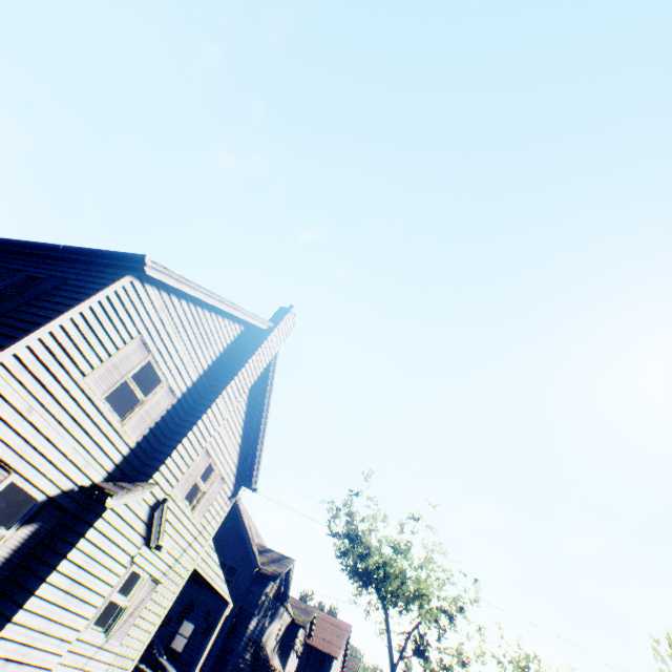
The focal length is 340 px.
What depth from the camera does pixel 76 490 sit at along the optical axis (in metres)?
7.66

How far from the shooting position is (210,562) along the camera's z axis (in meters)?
13.1

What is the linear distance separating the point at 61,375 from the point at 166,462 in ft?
12.1

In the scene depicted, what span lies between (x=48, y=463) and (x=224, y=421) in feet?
18.8

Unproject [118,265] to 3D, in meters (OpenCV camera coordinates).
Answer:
(-5.31, -1.73, 8.19)

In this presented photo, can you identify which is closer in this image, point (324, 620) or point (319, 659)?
point (319, 659)

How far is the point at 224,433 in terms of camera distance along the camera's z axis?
12.5m

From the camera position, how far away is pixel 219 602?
15.4m

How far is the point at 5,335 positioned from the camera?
21.1 ft

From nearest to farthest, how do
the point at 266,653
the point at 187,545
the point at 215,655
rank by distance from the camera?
the point at 187,545 < the point at 215,655 < the point at 266,653

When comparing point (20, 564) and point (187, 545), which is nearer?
point (20, 564)

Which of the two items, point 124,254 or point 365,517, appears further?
point 365,517

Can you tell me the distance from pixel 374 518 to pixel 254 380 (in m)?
25.4

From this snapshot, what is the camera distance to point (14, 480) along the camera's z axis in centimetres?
648

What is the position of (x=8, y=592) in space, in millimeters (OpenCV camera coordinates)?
(-6502, 5104, 6680)

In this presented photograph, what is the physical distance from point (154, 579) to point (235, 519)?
63.0 feet

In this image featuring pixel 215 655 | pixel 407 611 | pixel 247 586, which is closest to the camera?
pixel 215 655

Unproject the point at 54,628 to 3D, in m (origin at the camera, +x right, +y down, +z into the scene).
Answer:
(-5.96, 6.18, 7.11)

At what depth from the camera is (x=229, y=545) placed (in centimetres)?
2633

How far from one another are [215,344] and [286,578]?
25.5 metres

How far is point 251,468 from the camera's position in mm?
14617

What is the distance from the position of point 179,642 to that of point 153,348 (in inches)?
1384

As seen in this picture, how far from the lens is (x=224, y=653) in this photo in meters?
21.9
